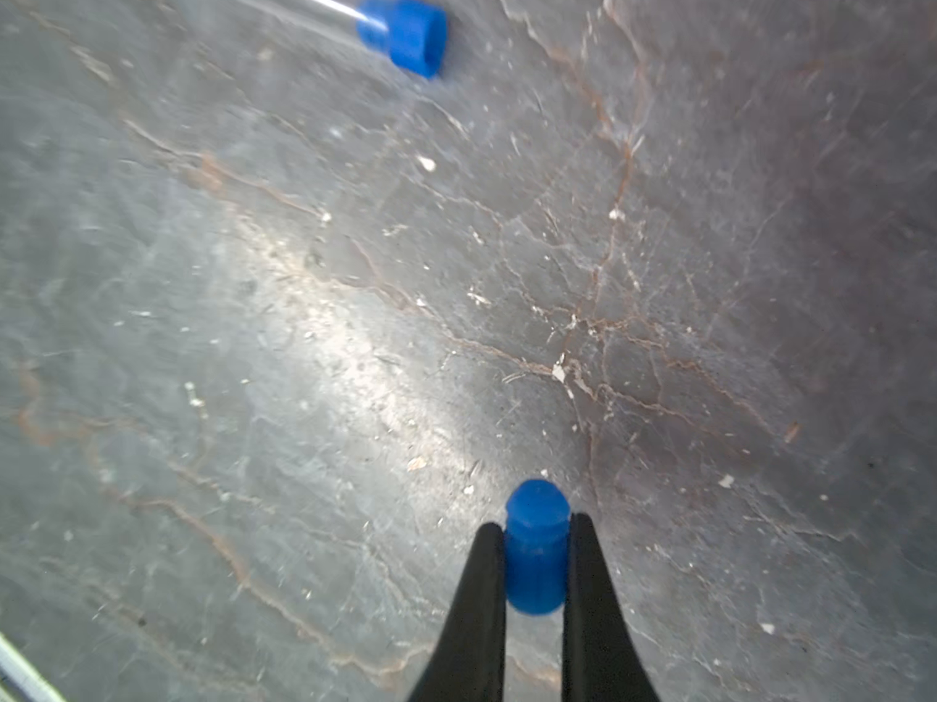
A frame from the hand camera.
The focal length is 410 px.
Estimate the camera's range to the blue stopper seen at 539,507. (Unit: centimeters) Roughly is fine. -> About 9 cm from the camera.
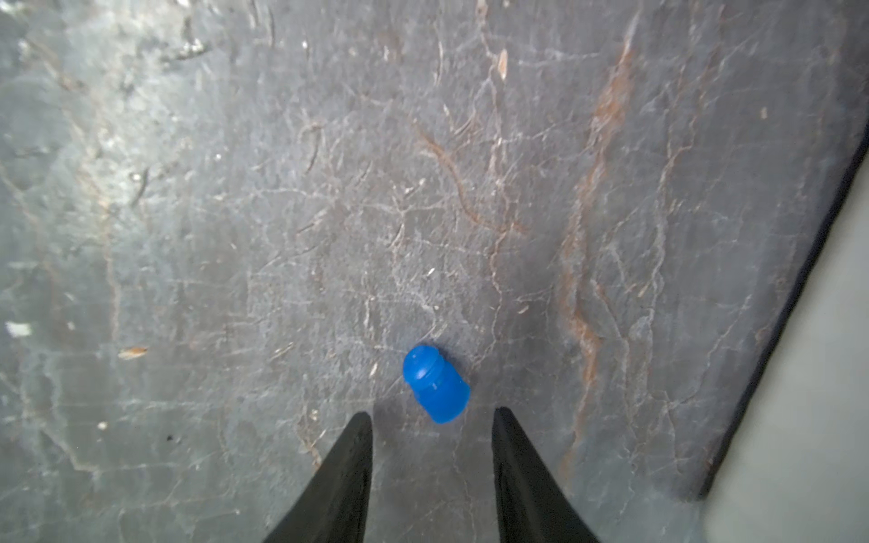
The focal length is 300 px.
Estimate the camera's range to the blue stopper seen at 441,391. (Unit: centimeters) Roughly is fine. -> About 10 cm from the camera.
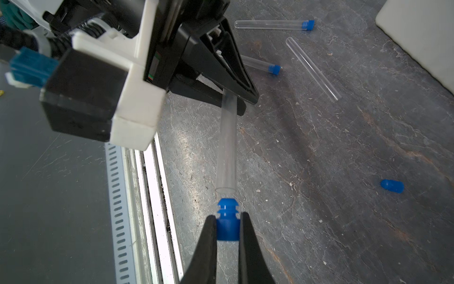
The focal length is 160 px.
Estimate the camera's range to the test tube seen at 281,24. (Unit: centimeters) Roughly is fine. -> About 34 cm from the camera.
